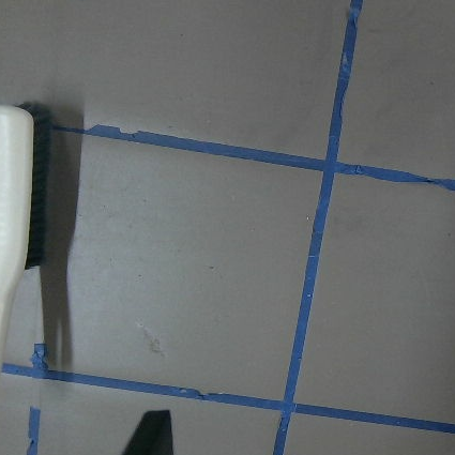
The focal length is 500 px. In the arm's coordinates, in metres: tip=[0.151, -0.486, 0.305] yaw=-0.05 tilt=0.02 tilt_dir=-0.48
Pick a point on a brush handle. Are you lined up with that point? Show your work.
Brush handle: at (8, 124)
Spot straight below the gripper: (290, 262)
Offset right in the image ~ -0.222 m
Offset up in the image ~ 0.124 m
Image right, in the arm's axes = (cos(yaw), sin(yaw)) = (cos(-0.05), sin(-0.05)) = (0.999, -0.050)
Image up, in the arm's axes = (-sin(yaw), cos(yaw)) = (0.050, 0.999)
Move = offset right * image right + offset up * image up = -0.222 * (0.999, -0.050) + 0.124 * (0.050, 0.999) = (-0.216, 0.135) m
Goal = tip + move = (0.151, -0.486) + (-0.216, 0.135) = (-0.065, -0.351) m
Length of the move = sqrt((-0.216)**2 + 0.135**2) = 0.255 m
Lined up (within 0.02 m)? 0.255 >= 0.02, so no
